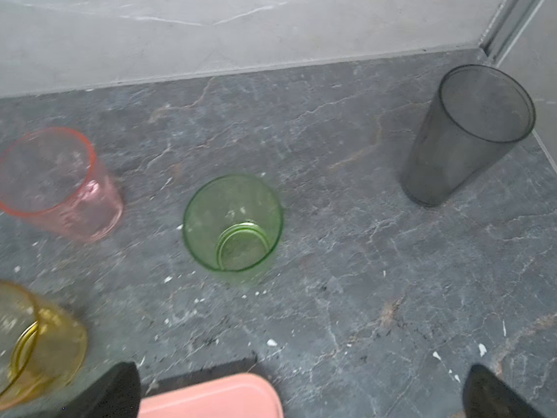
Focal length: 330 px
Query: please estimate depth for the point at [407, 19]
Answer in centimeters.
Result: About 46.1 centimeters from the camera.
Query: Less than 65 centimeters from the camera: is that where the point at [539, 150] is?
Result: Yep.
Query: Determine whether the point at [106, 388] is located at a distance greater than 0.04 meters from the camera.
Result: Yep.
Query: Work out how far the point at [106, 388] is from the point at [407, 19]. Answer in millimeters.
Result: 533 millimeters or so.
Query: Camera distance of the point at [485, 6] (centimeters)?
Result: Somewhere near 46.2 centimeters.
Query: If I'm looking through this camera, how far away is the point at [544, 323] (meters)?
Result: 0.331 meters or so.
